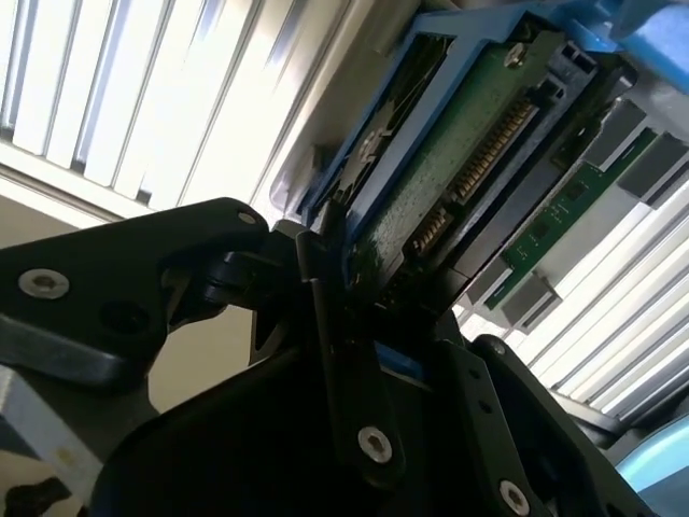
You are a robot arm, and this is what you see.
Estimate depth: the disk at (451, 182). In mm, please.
96 millimeters.
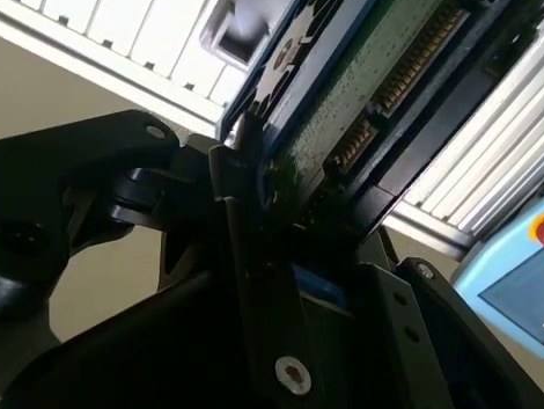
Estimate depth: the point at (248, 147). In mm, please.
129 millimeters.
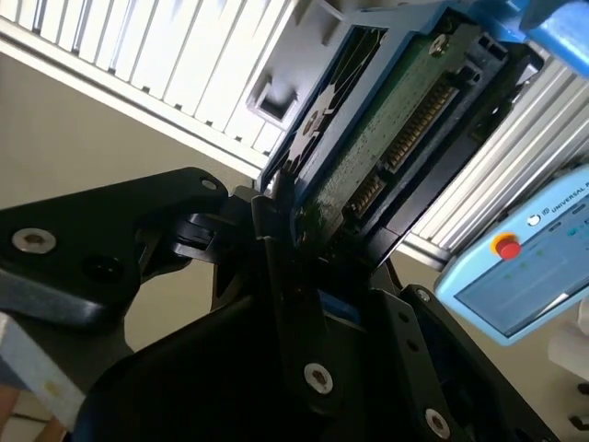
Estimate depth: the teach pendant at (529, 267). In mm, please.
534 millimeters.
